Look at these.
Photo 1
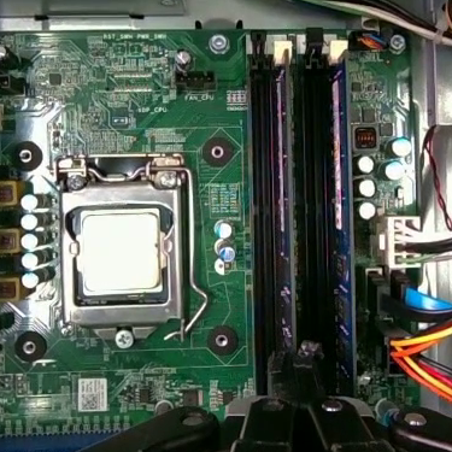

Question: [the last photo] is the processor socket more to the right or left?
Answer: left

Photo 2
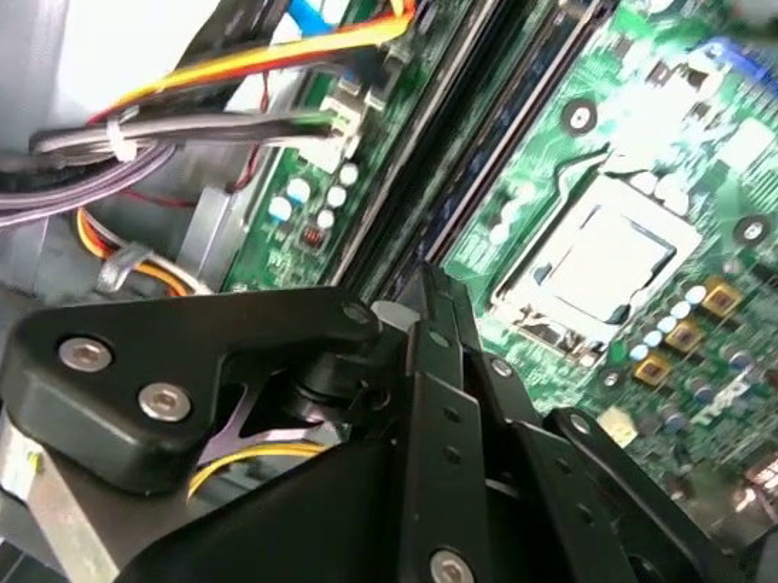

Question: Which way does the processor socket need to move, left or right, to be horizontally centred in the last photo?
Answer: left

